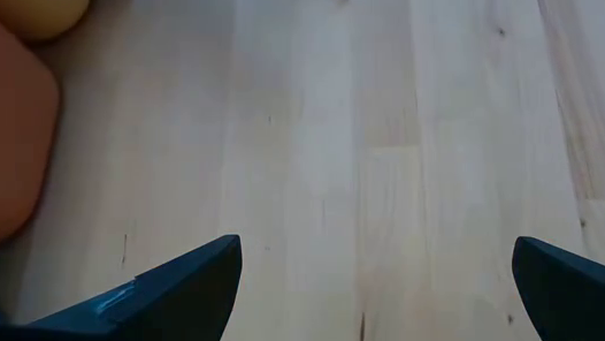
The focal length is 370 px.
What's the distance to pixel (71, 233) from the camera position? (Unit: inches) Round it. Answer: 11 in.
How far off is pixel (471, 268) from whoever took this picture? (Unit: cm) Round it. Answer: 22 cm.
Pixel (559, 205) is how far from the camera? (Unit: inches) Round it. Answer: 9 in.
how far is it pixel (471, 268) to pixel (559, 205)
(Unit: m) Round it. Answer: 0.07 m.
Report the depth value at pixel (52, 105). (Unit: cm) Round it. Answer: 29 cm.
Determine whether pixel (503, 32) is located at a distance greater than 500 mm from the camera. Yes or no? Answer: No.
